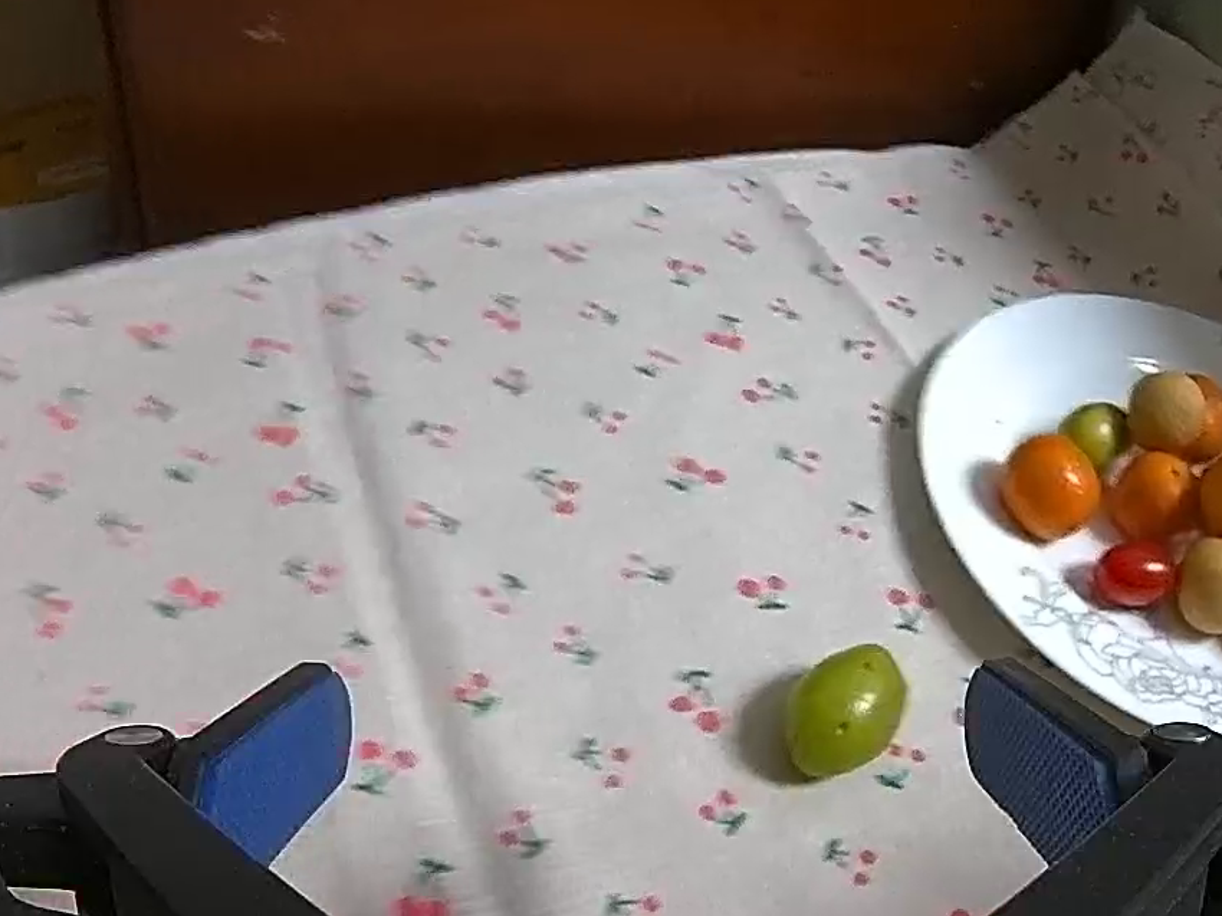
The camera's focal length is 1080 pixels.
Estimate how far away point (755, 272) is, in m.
0.397
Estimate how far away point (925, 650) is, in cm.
28.7
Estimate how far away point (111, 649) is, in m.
0.252
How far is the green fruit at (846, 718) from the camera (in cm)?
26.8
